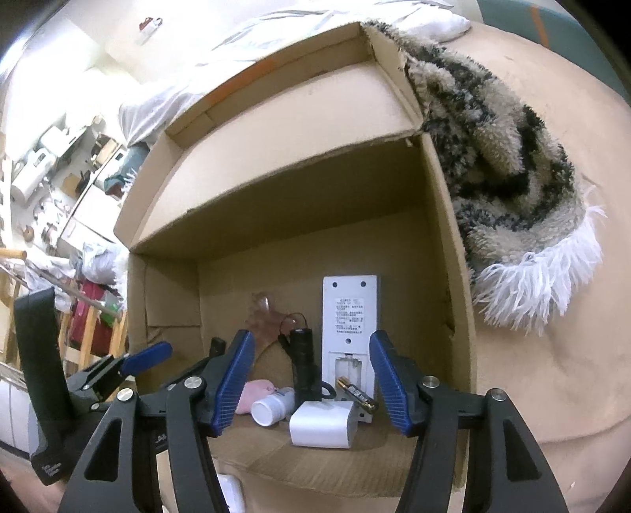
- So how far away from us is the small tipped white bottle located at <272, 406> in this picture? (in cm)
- 18.0 cm
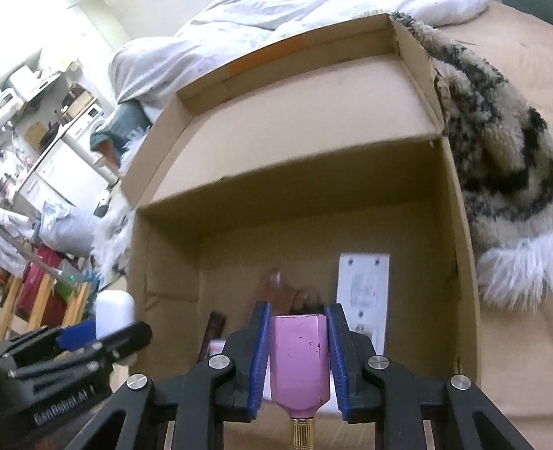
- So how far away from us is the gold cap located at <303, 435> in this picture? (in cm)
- 8.3 cm
